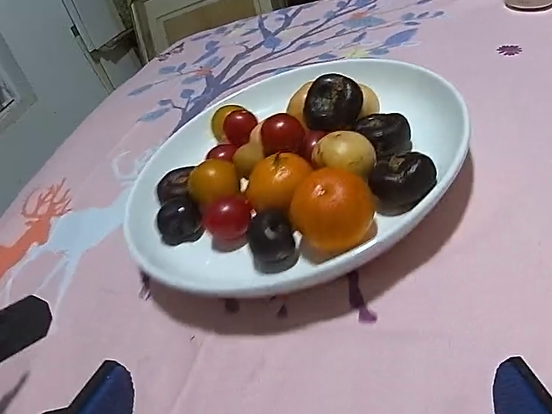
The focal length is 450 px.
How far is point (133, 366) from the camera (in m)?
0.255
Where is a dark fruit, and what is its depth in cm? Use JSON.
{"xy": [334, 99], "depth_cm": 30.8}
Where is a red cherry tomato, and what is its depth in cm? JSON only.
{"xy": [281, 132], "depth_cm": 30.6}
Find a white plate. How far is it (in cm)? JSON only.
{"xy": [415, 92], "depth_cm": 33.3}
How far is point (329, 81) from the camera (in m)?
0.312
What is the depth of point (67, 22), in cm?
133.0
